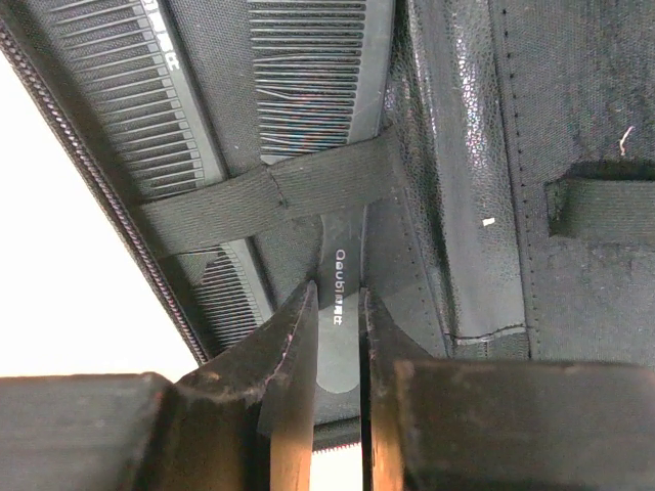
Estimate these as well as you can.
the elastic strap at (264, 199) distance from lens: 5.1 in
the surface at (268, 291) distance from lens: 5.9 in
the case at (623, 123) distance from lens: 4.2 in
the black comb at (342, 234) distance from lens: 5.4 in
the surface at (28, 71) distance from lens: 4.7 in
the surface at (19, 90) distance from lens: 4.9 in
